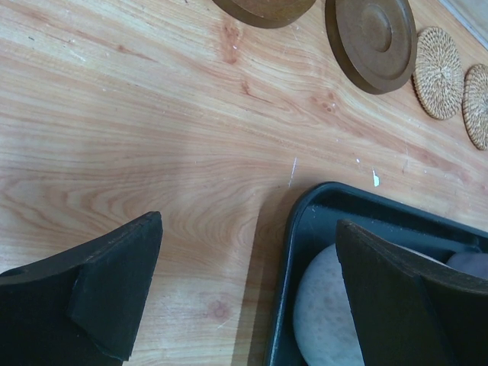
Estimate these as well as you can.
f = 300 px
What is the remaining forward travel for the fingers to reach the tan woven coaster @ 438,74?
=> 8.2 in
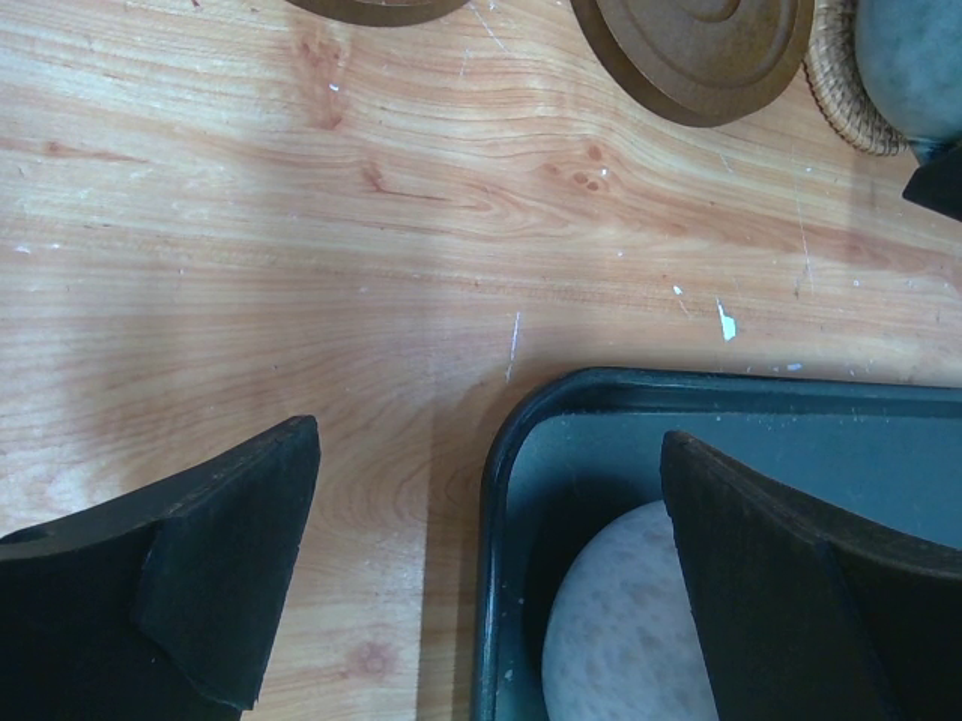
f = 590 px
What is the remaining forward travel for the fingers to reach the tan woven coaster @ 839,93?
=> 6.5 in
